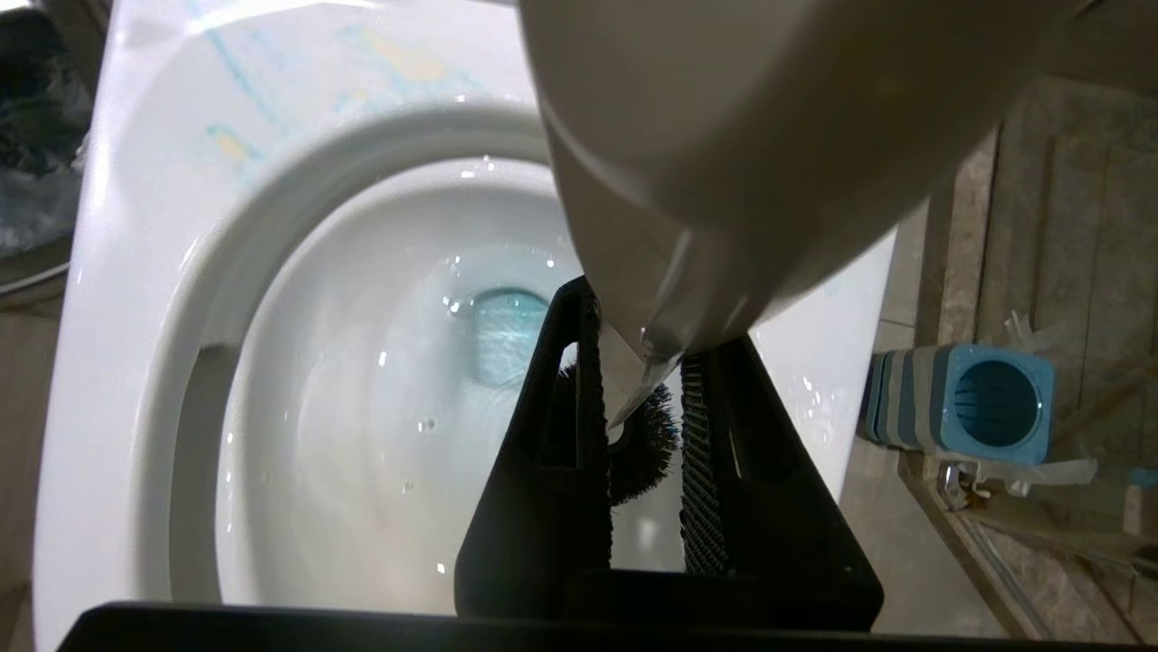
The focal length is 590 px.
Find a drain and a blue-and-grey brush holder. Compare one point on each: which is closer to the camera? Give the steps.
Drain: at (507, 330), depth ≈ 47.1 cm
Blue-and-grey brush holder: at (982, 403), depth ≈ 54.7 cm
Comparison: 47.1 < 54.7
Closer: drain
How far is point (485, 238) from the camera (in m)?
0.402
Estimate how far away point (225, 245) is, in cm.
28.1
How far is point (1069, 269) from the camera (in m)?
0.713
